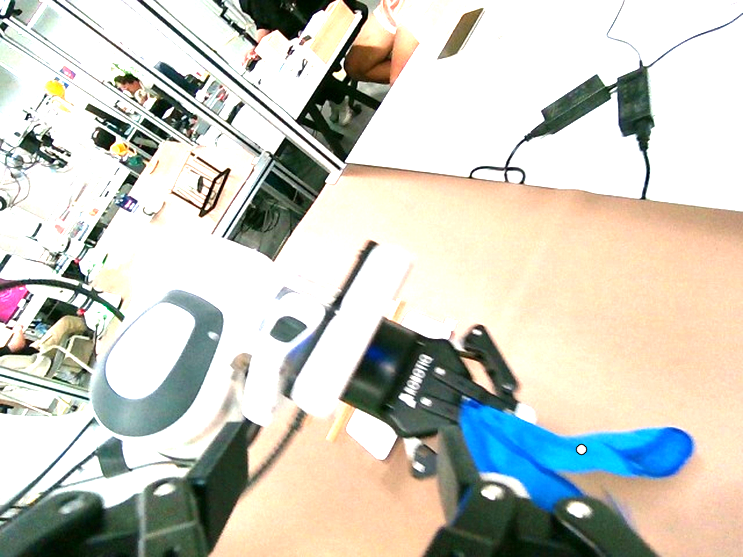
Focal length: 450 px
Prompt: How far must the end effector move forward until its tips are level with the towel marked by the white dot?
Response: Around 15.5cm to go.

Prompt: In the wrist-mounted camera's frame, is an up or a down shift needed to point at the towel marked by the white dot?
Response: Move down in the image.

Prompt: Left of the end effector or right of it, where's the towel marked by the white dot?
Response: Pretty sure it's right.

